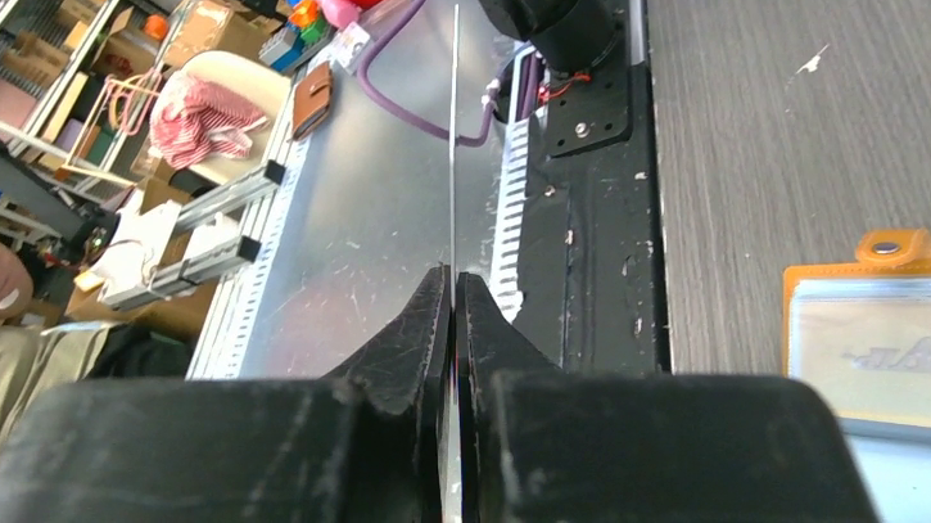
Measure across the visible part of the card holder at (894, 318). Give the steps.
True size: about 8.8 cm
Opposite edges: (893, 230), (893, 437)
Size in pixels = 437 - 230 = 207 px
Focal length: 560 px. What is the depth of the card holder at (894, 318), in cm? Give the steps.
Distance = focal length * true size / size in pixels = 560 * 8.8 / 207 = 23.8 cm
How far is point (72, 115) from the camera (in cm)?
340.0
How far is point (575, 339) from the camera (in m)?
0.357
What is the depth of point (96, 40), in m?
3.499
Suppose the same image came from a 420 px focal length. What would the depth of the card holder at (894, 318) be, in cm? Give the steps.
Distance = focal length * true size / size in pixels = 420 * 8.8 / 207 = 17.9 cm
